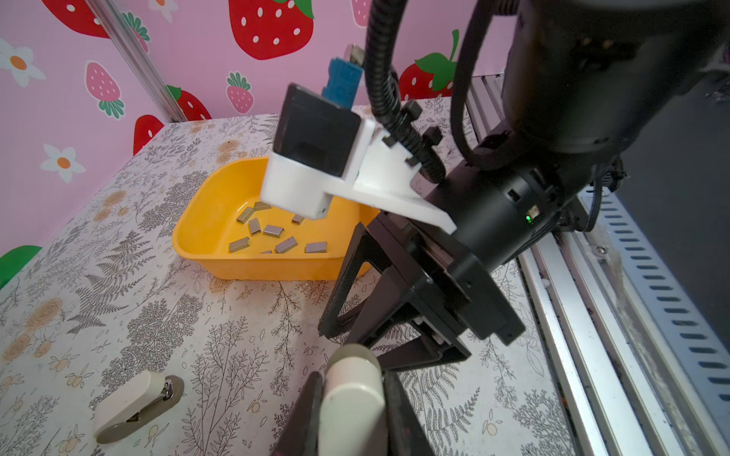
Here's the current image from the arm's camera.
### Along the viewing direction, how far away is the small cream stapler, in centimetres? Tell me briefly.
About 22.4cm.

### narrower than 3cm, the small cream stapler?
No.

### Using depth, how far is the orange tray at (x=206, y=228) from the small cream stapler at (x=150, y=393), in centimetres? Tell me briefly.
That's roughly 18.1cm.

